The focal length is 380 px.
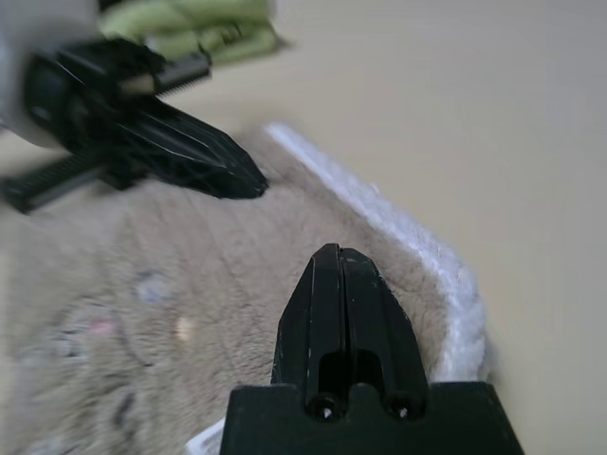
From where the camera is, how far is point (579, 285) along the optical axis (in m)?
0.154

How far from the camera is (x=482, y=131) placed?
25.3 centimetres

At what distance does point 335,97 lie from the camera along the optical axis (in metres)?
0.312

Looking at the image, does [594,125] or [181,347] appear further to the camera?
[594,125]

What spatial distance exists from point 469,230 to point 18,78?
24.0 cm

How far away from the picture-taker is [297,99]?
1.039ft

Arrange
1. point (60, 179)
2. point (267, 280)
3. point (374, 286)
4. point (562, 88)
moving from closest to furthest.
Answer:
point (374, 286)
point (267, 280)
point (60, 179)
point (562, 88)

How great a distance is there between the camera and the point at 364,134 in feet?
0.861

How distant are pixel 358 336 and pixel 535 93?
301 millimetres

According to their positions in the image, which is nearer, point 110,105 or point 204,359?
point 204,359

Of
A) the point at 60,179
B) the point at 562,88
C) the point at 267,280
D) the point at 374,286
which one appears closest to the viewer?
the point at 374,286

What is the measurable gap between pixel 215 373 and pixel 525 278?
134 millimetres

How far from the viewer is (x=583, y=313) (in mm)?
145

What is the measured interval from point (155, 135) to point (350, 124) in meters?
0.140

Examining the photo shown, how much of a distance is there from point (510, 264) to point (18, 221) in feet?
0.868

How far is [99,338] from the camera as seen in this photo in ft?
0.447

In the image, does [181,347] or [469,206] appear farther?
[469,206]

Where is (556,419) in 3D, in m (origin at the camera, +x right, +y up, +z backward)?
(0.083, -0.062, -0.117)

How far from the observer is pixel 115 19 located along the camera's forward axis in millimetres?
349

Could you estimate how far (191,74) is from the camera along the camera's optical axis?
0.752 ft

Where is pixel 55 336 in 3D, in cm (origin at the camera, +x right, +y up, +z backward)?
(-9.2, -4.2, -13.9)

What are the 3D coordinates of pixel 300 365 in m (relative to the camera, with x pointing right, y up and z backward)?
(0.000, -0.029, -0.077)

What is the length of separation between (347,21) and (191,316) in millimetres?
478
